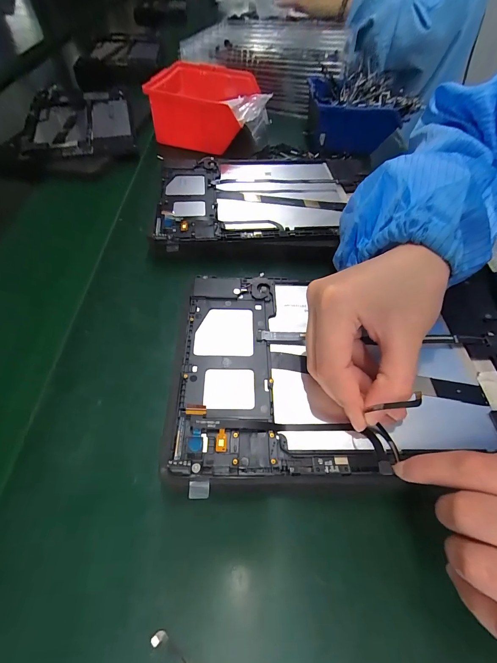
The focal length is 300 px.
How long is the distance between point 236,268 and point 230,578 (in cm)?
24.0

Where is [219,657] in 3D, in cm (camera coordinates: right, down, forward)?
(-1.4, 15.5, 14.3)

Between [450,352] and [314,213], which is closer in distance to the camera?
[450,352]

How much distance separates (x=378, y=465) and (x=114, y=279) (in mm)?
261

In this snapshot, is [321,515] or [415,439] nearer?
[321,515]

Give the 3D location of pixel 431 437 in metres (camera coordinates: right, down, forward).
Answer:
(0.124, 0.073, 0.204)

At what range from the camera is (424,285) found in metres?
0.170

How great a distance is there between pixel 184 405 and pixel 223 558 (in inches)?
3.36

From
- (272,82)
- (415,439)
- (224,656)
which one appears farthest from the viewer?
(272,82)

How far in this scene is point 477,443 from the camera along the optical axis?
19.5 cm

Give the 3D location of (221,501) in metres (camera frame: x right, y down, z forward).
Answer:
(-0.016, 0.098, 0.173)

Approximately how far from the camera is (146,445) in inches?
7.73

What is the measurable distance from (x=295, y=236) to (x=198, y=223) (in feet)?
0.312

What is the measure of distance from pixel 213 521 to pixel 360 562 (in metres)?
0.084

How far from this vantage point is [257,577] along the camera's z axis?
0.521 feet

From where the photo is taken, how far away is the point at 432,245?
179mm

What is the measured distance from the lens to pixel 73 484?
17.9 cm

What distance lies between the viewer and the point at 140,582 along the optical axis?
0.514ft

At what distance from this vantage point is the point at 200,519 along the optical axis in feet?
0.560

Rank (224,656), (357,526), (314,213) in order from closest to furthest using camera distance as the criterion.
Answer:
1. (224,656)
2. (357,526)
3. (314,213)

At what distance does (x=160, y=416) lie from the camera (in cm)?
20.8

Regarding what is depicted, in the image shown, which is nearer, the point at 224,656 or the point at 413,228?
the point at 224,656

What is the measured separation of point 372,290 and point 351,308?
0.051ft
